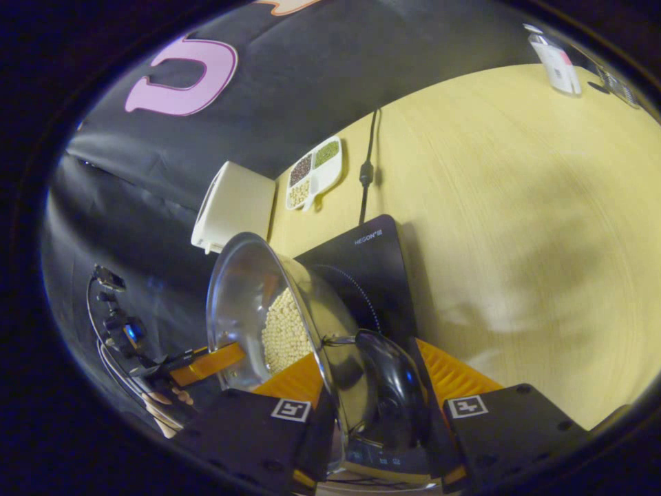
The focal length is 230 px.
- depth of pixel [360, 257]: 22.4 cm
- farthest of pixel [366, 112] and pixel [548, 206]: pixel [366, 112]
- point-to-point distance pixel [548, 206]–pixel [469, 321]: 15.7 cm
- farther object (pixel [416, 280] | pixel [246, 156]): pixel [246, 156]
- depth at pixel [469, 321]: 16.8 cm
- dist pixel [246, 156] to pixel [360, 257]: 46.3 cm
